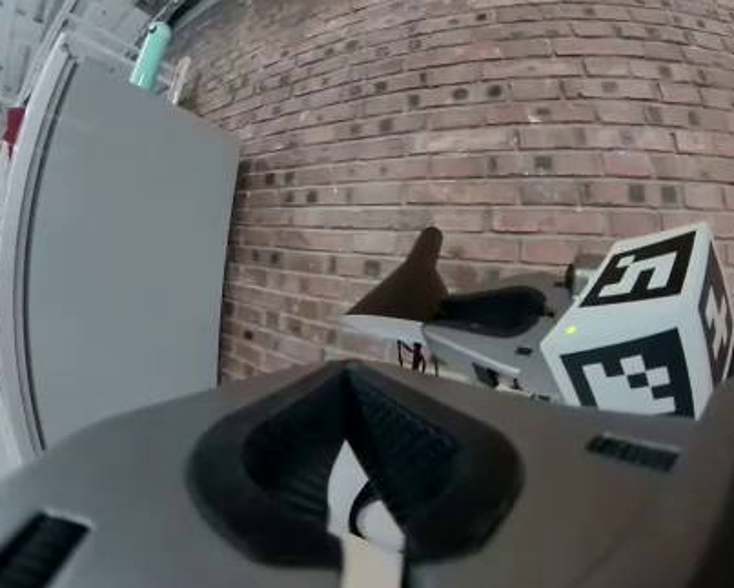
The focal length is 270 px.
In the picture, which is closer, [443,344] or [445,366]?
[443,344]

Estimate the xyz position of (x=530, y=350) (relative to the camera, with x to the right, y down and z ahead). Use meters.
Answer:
(0.096, 0.036, 0.154)

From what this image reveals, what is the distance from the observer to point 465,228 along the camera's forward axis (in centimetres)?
54.7

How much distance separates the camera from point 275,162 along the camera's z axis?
715 millimetres

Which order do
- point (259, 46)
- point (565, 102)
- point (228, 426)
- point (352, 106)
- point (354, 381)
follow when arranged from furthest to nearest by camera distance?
point (259, 46)
point (352, 106)
point (565, 102)
point (354, 381)
point (228, 426)

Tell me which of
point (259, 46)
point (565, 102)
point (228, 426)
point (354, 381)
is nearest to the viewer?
point (228, 426)

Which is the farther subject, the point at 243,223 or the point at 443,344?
the point at 243,223

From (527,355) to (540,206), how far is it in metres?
0.47

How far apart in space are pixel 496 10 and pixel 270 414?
2.965ft

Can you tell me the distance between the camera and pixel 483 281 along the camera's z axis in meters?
0.54

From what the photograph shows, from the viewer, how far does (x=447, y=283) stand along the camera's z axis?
0.57m

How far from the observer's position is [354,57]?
59.4cm

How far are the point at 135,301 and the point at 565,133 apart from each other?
3.236 ft

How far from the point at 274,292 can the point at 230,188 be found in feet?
1.06

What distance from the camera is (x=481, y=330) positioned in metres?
0.19

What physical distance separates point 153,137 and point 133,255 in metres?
0.27

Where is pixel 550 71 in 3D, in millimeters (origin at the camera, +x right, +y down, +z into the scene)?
(432, -467, 427)

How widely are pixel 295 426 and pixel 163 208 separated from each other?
65.1 centimetres

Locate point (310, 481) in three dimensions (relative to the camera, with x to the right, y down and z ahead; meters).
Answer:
(-0.019, 0.070, 0.095)

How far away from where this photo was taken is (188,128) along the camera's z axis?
50.6cm

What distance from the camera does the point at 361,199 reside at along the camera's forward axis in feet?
2.06

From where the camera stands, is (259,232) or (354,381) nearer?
(354,381)

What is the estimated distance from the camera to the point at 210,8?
2.812 ft
